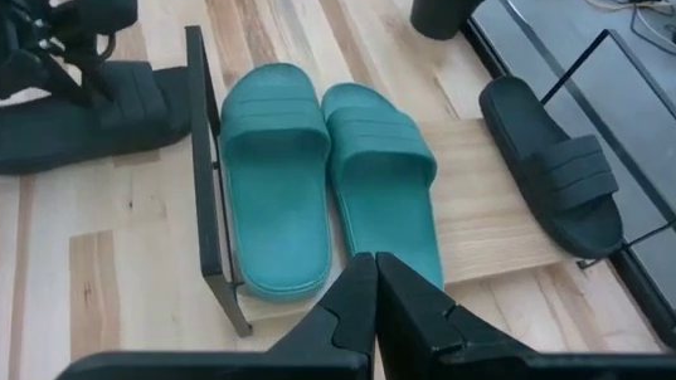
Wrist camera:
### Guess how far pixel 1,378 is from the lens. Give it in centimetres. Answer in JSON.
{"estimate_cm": 31.7}

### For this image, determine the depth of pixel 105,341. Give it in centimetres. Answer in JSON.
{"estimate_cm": 34.5}

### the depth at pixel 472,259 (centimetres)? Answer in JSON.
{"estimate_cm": 40.9}

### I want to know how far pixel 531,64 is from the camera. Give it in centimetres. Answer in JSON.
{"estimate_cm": 217.8}

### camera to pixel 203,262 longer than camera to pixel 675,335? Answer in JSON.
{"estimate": false}

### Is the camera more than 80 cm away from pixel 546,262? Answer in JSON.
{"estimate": false}

